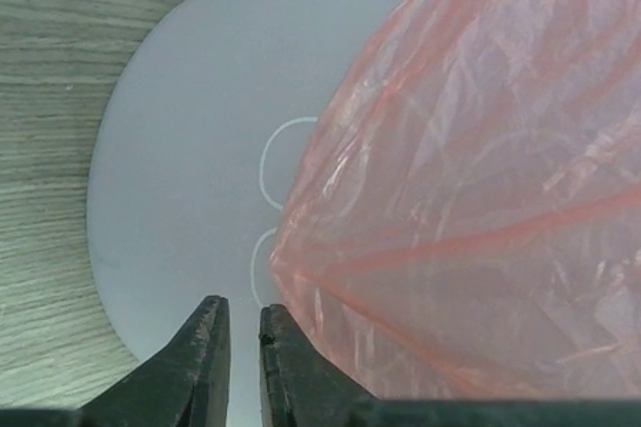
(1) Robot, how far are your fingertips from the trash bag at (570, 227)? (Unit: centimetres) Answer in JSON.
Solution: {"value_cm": 7.4}
